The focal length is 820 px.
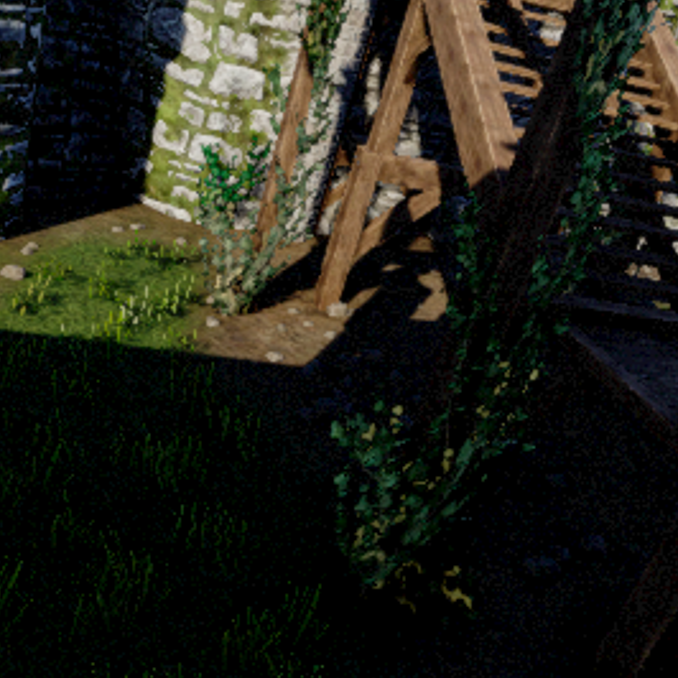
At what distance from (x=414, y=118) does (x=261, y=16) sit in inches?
134

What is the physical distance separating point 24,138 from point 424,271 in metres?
7.18

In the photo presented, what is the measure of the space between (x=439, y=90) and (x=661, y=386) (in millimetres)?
9551

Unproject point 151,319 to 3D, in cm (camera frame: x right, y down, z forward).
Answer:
(-262, -25, 1095)

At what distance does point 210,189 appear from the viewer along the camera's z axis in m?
14.9

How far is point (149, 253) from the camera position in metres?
13.2

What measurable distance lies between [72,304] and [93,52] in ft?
19.5

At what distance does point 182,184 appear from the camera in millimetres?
14935

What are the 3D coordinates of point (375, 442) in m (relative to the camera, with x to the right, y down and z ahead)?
(0.22, 0.72, 5.74)

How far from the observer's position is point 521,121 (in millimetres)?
16041

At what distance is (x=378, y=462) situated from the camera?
19.1 ft

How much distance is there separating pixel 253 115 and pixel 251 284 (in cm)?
425

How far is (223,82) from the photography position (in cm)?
1417

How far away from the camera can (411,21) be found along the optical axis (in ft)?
37.2

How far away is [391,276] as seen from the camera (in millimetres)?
14583

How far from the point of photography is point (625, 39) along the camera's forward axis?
5.04 meters

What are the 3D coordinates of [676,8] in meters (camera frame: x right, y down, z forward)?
(7.15, -7.14, 18.97)
